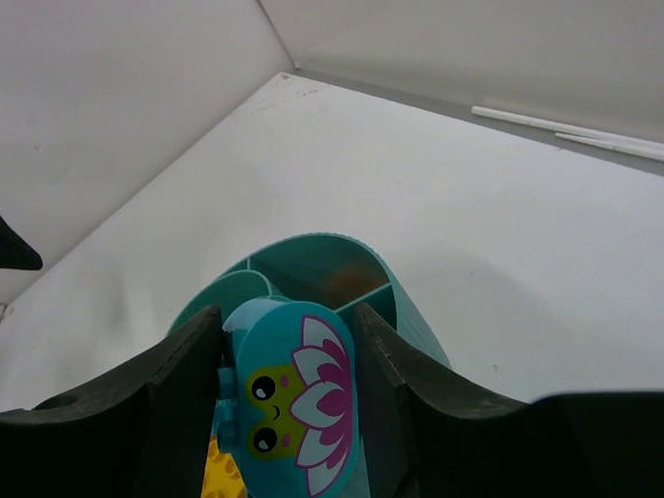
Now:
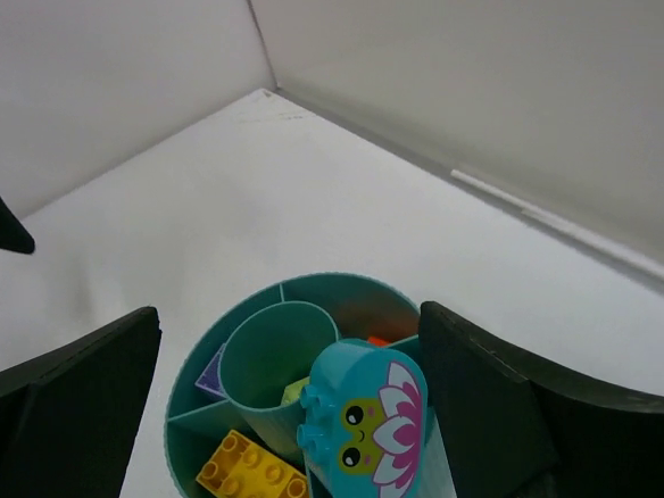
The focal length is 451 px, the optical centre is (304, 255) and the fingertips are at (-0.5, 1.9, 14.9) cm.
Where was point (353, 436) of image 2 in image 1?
[264, 413]
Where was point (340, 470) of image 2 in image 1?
[252, 457]
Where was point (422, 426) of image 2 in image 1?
[353, 393]
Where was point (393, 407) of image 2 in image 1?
[313, 372]
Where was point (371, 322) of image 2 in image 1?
[360, 284]
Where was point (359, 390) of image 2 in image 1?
[267, 356]
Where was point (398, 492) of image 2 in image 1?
[331, 473]
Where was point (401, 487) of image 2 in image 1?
[335, 465]
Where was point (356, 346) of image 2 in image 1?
[266, 301]
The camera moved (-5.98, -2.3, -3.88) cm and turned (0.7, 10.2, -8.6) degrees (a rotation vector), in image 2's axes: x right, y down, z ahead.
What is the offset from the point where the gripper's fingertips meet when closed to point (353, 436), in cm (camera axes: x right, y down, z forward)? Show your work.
Same point in image 1: (264, 413)
Lens distortion: small
Corrected for the turn = (264, 413) rotated by (-0.7, -10.2, 8.6) degrees = (156, 411)
Shift in x = 156 - 353 = -197 px
Pixels from centre = 156 - 304 = -148 px
Depth = (focal length · move right - pixels from centre · move ahead) / shift = (451 · (-5.98) - (-148) · (-3.88)) / (-197) = (-2696.98 - 574.24) / (-197) = -3271.22 / (-197) = 16.6 cm
Right of the camera = (x - centre x) · depth / focal length = (353 - 304) · 16.6 / 451 = 1.8 cm
Down from the camera = (y - centre y) · depth / focal length = (436 - 255) · 16.6 / 451 = 6.7 cm
Offset = (right, down, depth) - fingertips = (1.8, 6.7, 16.6) - (-0.5, 1.9, 14.9) = (2.3, 4.8, 1.7) cm
Between the fingers? no
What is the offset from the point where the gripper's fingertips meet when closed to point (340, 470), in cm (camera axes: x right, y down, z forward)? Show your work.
Same point in image 1: (252, 457)
Lens distortion: small
Corrected for the turn = (252, 457) rotated by (-0.7, -10.2, 8.6) degrees = (136, 456)
Shift in x = 136 - 340 = -204 px
Pixels from centre = 136 - 304 = -168 px
Depth = (focal length · move right - pixels from centre · move ahead) / shift = (451 · (-5.98) - (-168) · (-3.88)) / (-204) = (-2696.98 - 651.84) / (-204) = -3348.82 / (-204) = 16.4 cm
Right of the camera = (x - centre x) · depth / focal length = (340 - 304) · 16.4 / 451 = 1.3 cm
Down from the camera = (y - centre y) · depth / focal length = (470 - 255) · 16.4 / 451 = 7.8 cm
Offset = (right, down, depth) - fingertips = (1.3, 7.8, 16.4) - (-0.5, 1.9, 14.9) = (1.8, 5.9, 1.5) cm
Between the fingers? no
